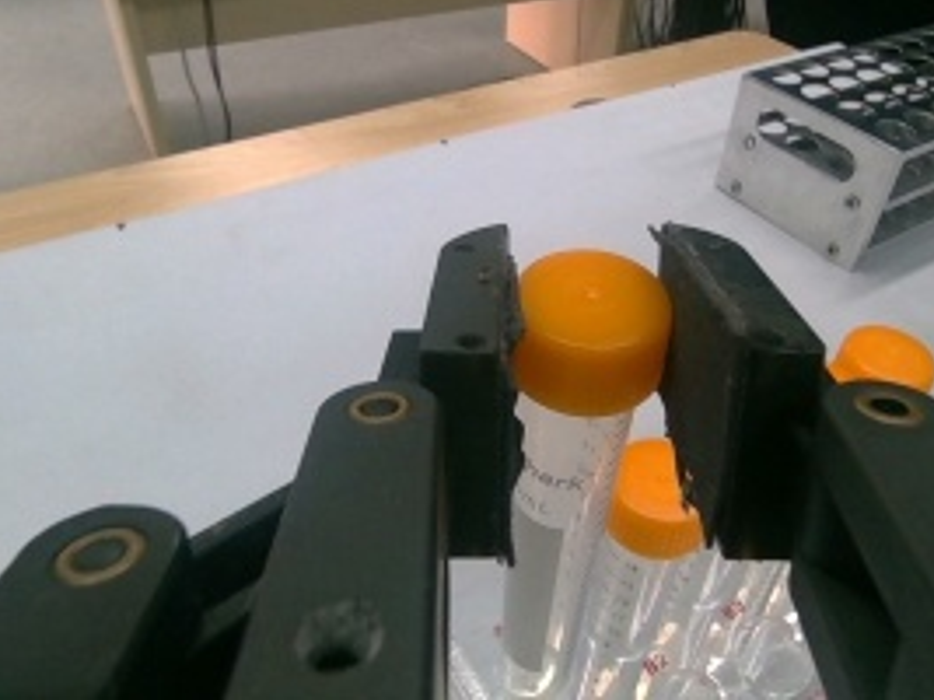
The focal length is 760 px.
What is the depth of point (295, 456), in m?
0.292
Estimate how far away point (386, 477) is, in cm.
6.2
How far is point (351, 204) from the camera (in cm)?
43.5
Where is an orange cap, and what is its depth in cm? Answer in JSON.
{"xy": [596, 306], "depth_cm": 9.9}
